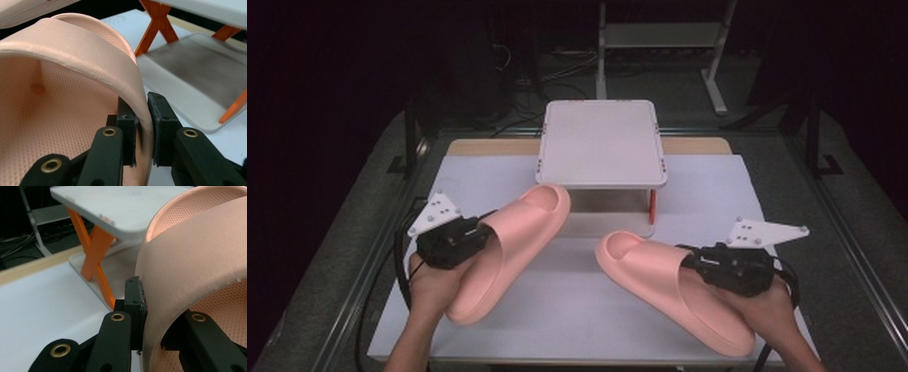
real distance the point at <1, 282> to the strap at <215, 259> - 49 cm.
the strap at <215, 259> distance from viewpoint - 6 cm.
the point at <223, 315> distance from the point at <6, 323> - 34 cm.
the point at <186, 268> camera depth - 7 cm.
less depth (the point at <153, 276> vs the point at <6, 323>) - The point at <153, 276>.
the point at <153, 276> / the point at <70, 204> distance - 24 cm.
